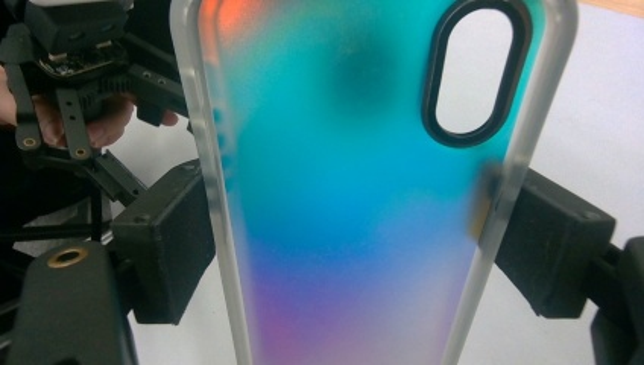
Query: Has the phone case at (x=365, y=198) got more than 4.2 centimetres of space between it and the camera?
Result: yes
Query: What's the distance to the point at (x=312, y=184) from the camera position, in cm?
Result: 7.9 centimetres
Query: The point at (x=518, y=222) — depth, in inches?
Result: 3.1 inches
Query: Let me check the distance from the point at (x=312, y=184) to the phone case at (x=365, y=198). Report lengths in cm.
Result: 1.3 centimetres
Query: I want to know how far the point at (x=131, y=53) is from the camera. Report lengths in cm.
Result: 22.2 centimetres
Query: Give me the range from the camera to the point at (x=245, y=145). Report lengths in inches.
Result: 3.0 inches
